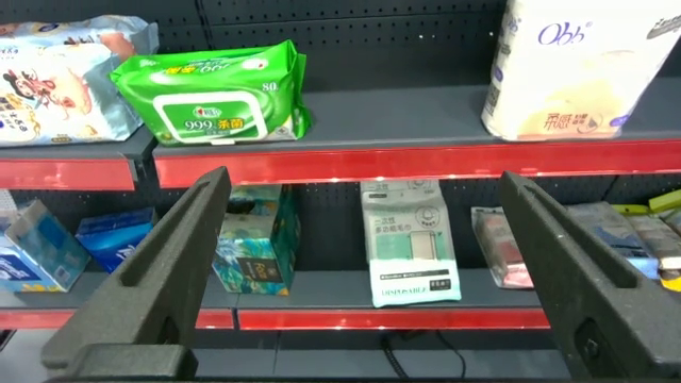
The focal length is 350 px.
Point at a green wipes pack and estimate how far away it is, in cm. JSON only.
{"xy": [213, 90], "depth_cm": 36.6}
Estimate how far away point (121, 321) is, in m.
0.073
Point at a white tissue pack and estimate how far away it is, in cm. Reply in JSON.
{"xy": [569, 70], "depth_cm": 35.6}
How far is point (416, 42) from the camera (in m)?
0.614
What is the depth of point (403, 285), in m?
0.674
